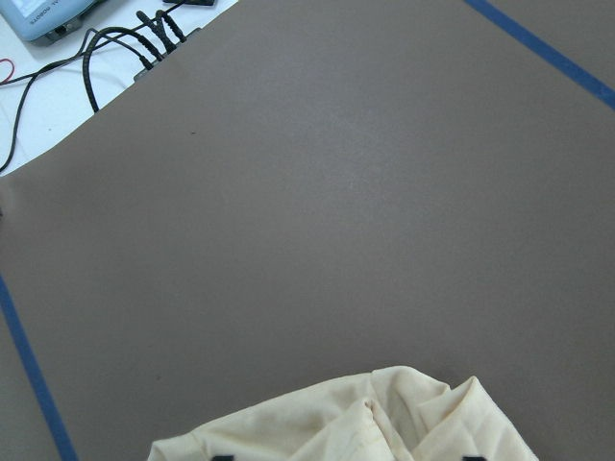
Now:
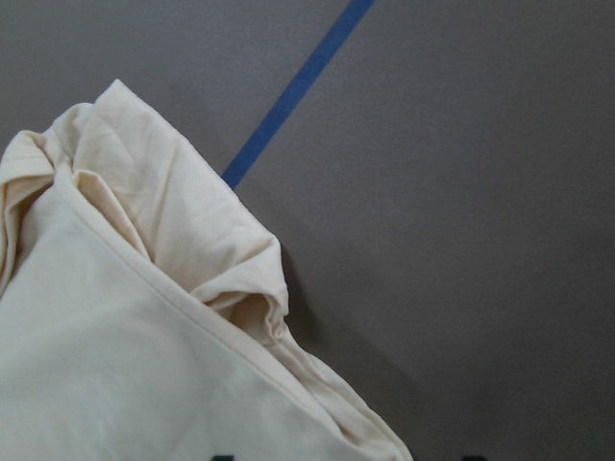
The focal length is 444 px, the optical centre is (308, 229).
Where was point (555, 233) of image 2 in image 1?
out of view
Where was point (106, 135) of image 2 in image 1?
[447, 428]
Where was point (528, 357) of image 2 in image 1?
out of view
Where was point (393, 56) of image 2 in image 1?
out of view
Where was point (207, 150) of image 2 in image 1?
out of view
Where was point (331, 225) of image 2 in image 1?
out of view
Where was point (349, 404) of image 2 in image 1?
out of view
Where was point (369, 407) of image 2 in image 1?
out of view
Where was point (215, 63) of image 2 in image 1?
[557, 372]
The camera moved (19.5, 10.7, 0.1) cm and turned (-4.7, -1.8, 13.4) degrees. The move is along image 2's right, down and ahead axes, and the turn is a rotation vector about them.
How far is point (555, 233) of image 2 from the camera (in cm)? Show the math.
Same point in image 1: out of view, so can't triangulate
Depth ≈ 16.1 cm
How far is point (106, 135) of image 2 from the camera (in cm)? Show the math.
Same point in image 1: (447, 428)
Lens distortion: small
Without the rotation = (447, 428) rotated by (4.7, 1.8, -13.4) degrees = (496, 350)
Parallax in x = 496 - 106 = 390 px
Pixels from centre = 496 - 308 = 188 px
Depth = (focal length × move right - pixels from centre × move ahead) / parallax = (444 × 19.5 - 188 × 0.1) / 390 = (8658 - 18.8) / 390 = 8639.2 / 390 = 22.2 cm
